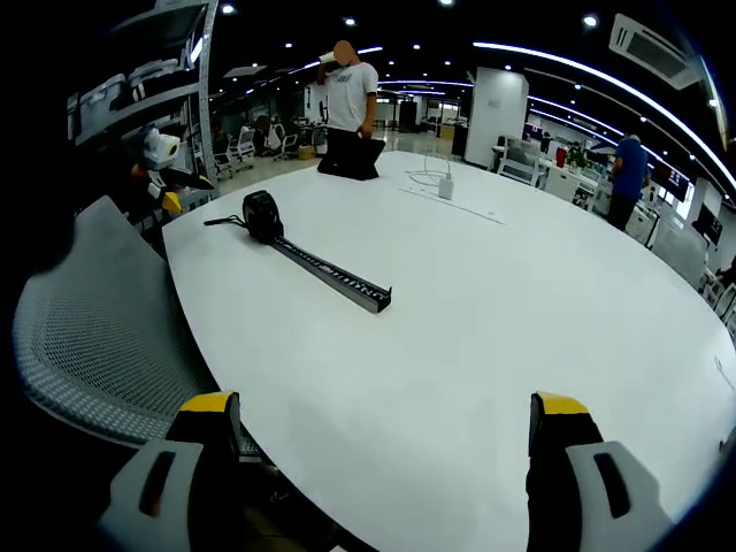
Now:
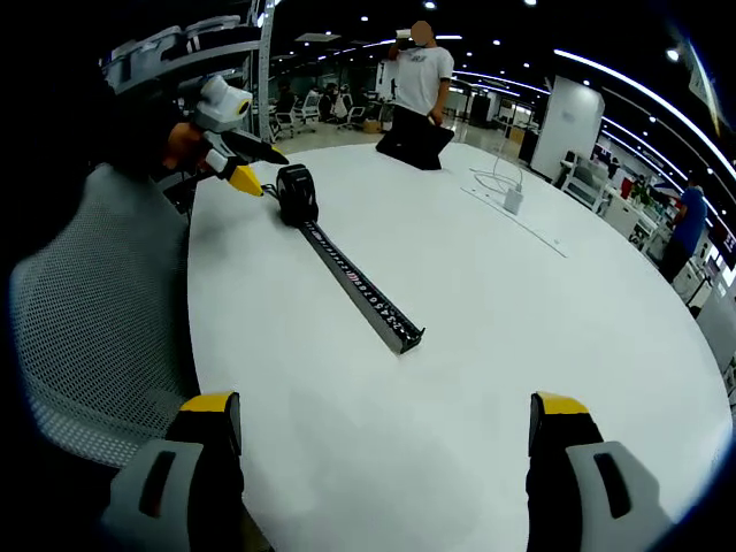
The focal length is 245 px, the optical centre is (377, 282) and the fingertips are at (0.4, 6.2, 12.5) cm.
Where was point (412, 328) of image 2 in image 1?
[381, 291]
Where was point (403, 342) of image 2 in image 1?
[378, 302]
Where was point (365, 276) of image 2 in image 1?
[335, 266]
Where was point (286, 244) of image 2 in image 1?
[262, 259]
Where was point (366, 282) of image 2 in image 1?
[337, 269]
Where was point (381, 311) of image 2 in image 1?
[354, 285]
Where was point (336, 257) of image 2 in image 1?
[307, 258]
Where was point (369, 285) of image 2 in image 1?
[340, 271]
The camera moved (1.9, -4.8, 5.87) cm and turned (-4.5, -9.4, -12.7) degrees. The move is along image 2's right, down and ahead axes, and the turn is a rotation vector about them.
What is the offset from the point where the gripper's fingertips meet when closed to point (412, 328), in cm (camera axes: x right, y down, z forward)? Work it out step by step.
Match in image 1: (381, 291)
Lens distortion: small
Without the rotation = (381, 291) rotated by (4.5, 9.4, 12.7) degrees = (421, 277)
Disparity in y = 277 - 328 = -51 px
Pixels from centre = 277 - 282 = -5 px
Depth = (focal length * move down - pixels from centre * move ahead) / disparity = (245 * (-4.8) - (-5) * 5.87) / (-51) = (-1176 - (-29.35)) / (-51) = -1146.65 / (-51) = 22.5 cm
Right of the camera = (x - centre x) * depth / focal length = (412 - 377) * 22.5 / 245 = 3.2 cm
Down from the camera = (y - centre y) * depth / focal length = (328 - 282) * 22.5 / 245 = 4.2 cm
Offset = (right, down, depth) - fingertips = (3.2, 4.2, 22.5) - (0.4, 6.2, 12.5) = (2.8, -2.0, 10.0) cm
Between the fingers? no
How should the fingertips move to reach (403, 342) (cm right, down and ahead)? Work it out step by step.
Match in image 1: (378, 302)
Lens distortion: small
Without the rotation = (378, 302) rotated by (4.5, 9.4, 12.7) degrees = (416, 287)
Disparity in y = 287 - 342 = -55 px
Pixels from centre = 287 - 282 = 5 px
Depth = (focal length * move down - pixels from centre * move ahead) / disparity = (245 * (-4.8) - 5 * 5.87) / (-55) = (-1176 - 29.35) / (-55) = -1205.35 / (-55) = 21.9 cm
Right of the camera = (x - centre x) * depth / focal length = (403 - 377) * 21.9 / 245 = 2.3 cm
Down from the camera = (y - centre y) * depth / focal length = (342 - 282) * 21.9 / 245 = 5.4 cm
Offset = (right, down, depth) - fingertips = (2.3, 5.4, 21.9) - (0.4, 6.2, 12.5) = (1.9, -0.8, 9.4) cm
Between the fingers? no
